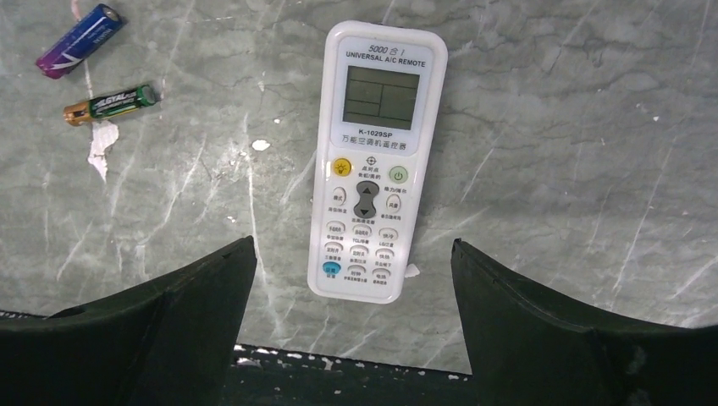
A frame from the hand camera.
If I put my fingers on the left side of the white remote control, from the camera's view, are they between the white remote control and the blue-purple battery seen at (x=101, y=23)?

yes

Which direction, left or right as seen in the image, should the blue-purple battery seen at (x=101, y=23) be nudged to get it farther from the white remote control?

left

